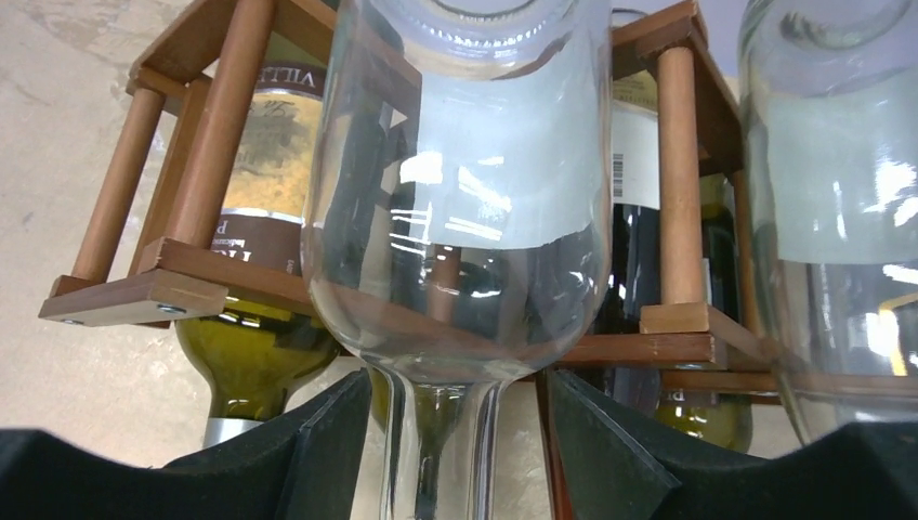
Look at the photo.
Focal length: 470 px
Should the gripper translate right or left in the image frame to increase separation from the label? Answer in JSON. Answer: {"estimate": "left"}
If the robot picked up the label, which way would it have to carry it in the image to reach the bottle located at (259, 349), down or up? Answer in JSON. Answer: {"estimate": "down"}
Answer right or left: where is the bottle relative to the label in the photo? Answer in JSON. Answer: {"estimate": "left"}
